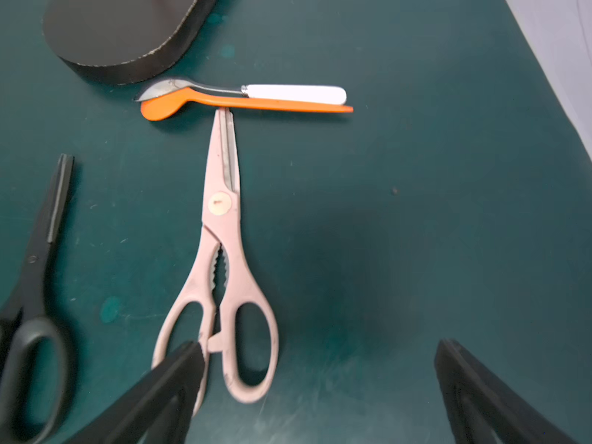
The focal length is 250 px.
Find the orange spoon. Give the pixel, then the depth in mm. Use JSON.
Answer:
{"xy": [258, 104], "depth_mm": 215}

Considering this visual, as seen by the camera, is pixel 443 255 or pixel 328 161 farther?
pixel 328 161

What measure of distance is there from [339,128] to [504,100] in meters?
0.169

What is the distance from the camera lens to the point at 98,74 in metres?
0.226

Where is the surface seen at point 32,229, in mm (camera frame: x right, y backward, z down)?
(-188, -187, 5)

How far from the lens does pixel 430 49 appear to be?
254mm

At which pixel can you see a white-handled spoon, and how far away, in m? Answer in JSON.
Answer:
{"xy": [296, 94], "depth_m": 0.220}

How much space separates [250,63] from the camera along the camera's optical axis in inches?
9.58

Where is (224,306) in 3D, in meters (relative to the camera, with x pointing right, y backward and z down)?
(-0.047, -0.166, 0.052)

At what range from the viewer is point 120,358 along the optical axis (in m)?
0.164

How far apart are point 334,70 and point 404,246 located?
17.3 cm

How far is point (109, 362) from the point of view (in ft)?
0.537

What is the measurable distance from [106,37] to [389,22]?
0.917 feet

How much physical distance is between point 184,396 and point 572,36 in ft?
1.454

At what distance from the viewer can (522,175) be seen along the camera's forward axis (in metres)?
0.207

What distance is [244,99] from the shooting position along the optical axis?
21.7cm

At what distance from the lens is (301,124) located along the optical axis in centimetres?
22.2

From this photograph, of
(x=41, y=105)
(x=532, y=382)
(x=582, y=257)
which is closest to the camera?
(x=532, y=382)

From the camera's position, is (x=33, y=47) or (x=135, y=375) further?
(x=33, y=47)
